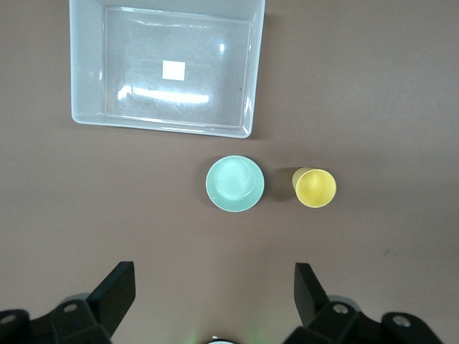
Query: So how far is the green bowl near (234, 180) from the cup near (314, 185)? Tell me briefly.
Result: About 0.171m, straight-line.
Query: What's the minimum gripper opening that fits around the green bowl near (234, 180)? Tell me briefly.
Result: 0.124m or so.
